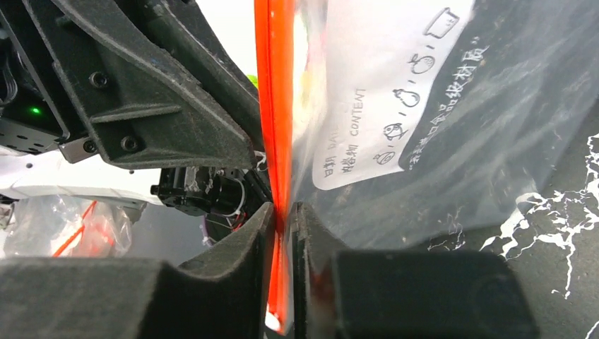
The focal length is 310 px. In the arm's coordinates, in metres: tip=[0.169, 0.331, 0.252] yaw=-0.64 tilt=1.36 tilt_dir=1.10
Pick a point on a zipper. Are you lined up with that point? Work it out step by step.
Zipper: pixel (275, 106)
Where the gripper would land if lowered vertically: (429, 260)
Error right in the image ≈ 0.034 m (as if seen from straight overhead; perspective puts the point's pixel left of the landing spot)
Error up in the image ≈ 0.018 m
Image right, in the arm's axes = (cos(yaw), sin(yaw)) = (cos(-0.64), sin(-0.64)) = (0.802, -0.597)
Image up, in the arm's axes = (-sin(yaw), cos(yaw)) = (0.597, 0.802)
Move = error right × image right + error up × image up = 0.034 × (0.802, -0.597) + 0.018 × (0.597, 0.802) = (0.038, -0.006) m
Target = tip + move = (0.169, 0.331) + (0.038, -0.006) = (0.207, 0.325) m
Distance to move = √(0.038² + (-0.006)²) = 0.038 m
Lined up (within 0.02 m)? 0.038 ≥ 0.02, so no
